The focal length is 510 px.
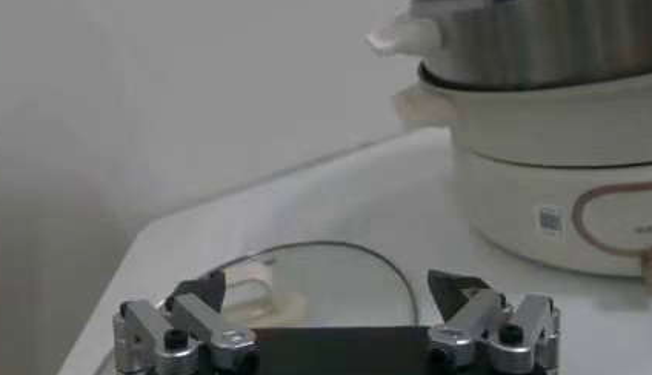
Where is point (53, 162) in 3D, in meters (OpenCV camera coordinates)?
(-0.401, -0.037, 0.717)

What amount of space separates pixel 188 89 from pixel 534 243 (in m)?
0.499

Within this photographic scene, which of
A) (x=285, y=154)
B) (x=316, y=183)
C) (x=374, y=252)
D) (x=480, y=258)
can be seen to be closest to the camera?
(x=480, y=258)

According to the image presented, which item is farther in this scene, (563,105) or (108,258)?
(108,258)

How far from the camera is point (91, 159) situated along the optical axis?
71.9cm

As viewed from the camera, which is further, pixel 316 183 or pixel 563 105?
pixel 316 183

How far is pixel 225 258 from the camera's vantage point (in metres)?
0.571

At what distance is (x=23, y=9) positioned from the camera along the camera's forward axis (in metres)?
0.636

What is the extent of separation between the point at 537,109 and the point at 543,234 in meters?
0.095

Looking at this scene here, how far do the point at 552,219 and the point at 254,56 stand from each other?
1.512 ft

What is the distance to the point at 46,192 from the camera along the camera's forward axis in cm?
73.4

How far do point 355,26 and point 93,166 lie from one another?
428 millimetres

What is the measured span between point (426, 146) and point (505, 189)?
1.000ft

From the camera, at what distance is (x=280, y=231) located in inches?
23.24

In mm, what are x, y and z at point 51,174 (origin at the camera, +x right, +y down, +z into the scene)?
(-407, -19, 724)

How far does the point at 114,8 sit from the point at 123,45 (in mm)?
49

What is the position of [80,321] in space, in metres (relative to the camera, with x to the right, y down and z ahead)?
(-0.406, 0.221, 0.823)

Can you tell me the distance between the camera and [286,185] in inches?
27.76

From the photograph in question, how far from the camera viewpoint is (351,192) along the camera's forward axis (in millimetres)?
620

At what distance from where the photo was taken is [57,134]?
0.702m

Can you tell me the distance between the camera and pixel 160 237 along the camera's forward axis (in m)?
0.685

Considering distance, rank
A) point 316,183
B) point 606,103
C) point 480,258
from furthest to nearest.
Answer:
point 316,183
point 480,258
point 606,103

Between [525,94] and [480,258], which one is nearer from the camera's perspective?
[525,94]
